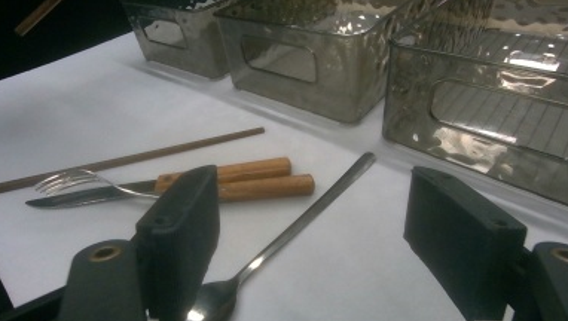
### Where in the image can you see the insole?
not visible

### Say the depth of the surface at (411, 266). I need it in m. A rough figure will do.
approximately 0.17 m

### Locate a spoon and estimate the distance from the camera (m).
(304, 217), 0.21 m

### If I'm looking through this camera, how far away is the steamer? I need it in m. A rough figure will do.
not visible

### From where this photo was taken, how far away is the surface at (534, 281)? I need it in m. A rough figure will do.
approximately 0.06 m

